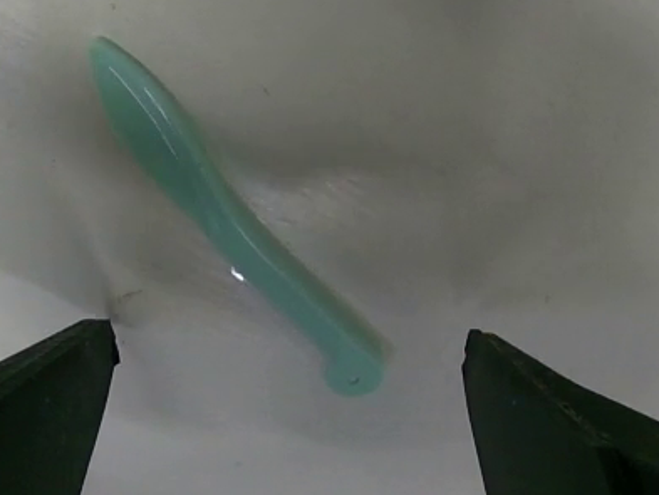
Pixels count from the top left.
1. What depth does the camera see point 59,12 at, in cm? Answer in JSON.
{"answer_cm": 10.9}
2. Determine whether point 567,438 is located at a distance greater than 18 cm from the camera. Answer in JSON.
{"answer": false}
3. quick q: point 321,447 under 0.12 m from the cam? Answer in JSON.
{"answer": false}
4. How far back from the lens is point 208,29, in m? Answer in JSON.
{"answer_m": 0.113}
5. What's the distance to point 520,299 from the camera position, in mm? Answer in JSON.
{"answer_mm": 159}
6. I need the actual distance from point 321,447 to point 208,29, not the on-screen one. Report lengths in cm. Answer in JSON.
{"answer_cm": 12.5}
